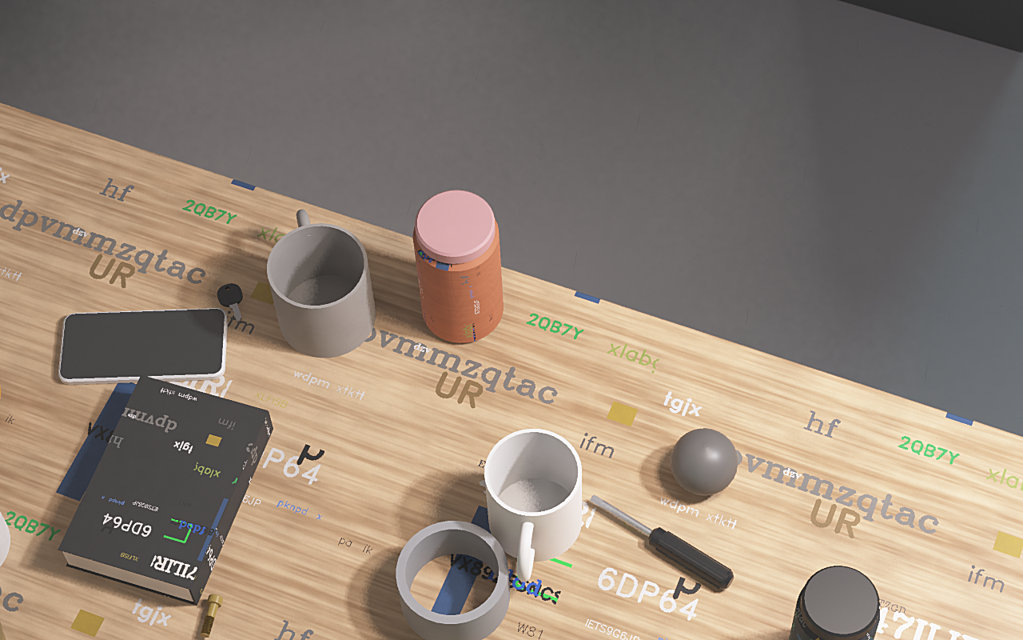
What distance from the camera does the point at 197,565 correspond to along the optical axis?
174.6 centimetres

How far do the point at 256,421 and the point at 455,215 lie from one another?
0.805 feet

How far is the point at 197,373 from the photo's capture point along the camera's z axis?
1869 mm

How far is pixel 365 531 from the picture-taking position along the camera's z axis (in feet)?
5.89

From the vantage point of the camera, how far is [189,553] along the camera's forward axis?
5.748ft

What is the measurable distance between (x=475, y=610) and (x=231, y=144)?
1.43 metres

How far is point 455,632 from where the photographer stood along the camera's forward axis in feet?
5.62

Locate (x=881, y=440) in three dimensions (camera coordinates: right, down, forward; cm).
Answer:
(31.8, 10.3, 182.4)

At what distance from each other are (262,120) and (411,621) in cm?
142.1

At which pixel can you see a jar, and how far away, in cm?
(459, 266), 177.7 cm

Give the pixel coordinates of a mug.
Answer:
[319,280]

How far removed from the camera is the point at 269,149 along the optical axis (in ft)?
9.82

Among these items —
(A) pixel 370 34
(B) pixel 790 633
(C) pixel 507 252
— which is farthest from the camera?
(A) pixel 370 34

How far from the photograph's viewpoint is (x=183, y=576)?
68.56 inches

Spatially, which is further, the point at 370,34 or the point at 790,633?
the point at 370,34

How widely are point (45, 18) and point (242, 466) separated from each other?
4.996 feet

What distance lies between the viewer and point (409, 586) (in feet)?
5.77

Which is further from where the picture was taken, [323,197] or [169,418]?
[323,197]

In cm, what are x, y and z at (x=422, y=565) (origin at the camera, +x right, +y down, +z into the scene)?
(-7.4, 20.4, 177.2)
